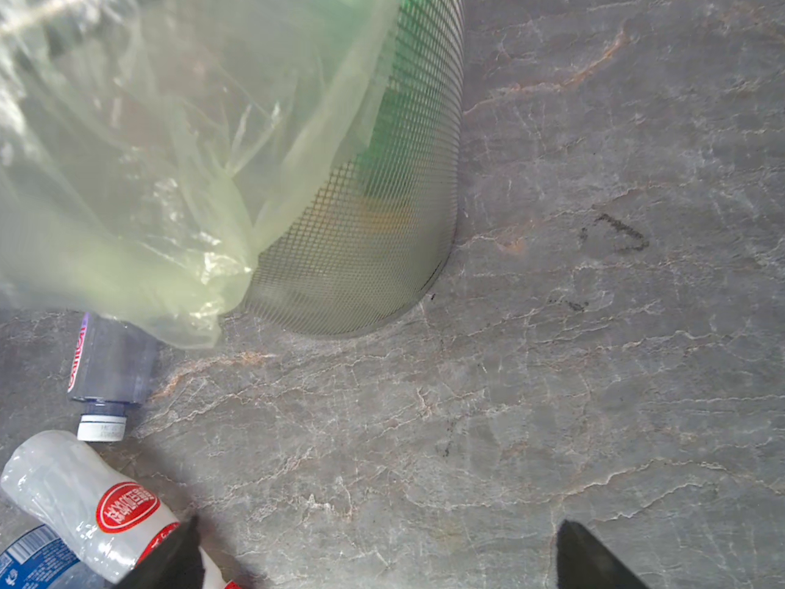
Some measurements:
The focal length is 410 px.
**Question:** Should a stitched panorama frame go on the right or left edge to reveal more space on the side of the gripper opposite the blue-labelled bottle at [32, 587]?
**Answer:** right

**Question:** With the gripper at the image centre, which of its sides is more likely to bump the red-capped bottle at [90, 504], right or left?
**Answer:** left

